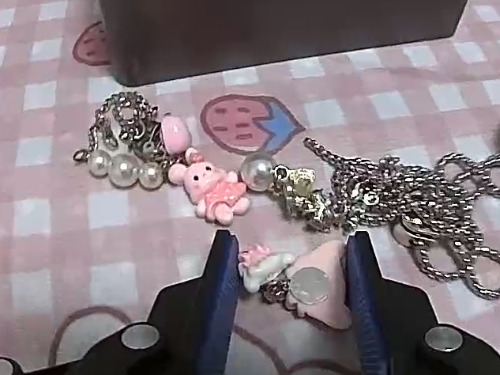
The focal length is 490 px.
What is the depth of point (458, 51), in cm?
19.2
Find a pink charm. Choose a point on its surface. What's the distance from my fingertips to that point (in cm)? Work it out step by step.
Where the fingertips would meet: at (293, 253), depth ≈ 13.1 cm
Pink charm: at (217, 195), depth ≈ 13.5 cm
Forward = object depth - fingertip depth = 13.5 - 13.1 = 0.4 cm
Right of the fingertips ≈ -2.1 cm
Down from the fingertips ≈ -1.5 cm
Distance = sqrt(forward^2 + right^2 + down^2) = sqrt(0.4^2 + (-2.1)^2 + (-1.5)^2) = 2.6 cm
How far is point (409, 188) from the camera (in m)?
0.146
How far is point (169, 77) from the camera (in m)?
0.163
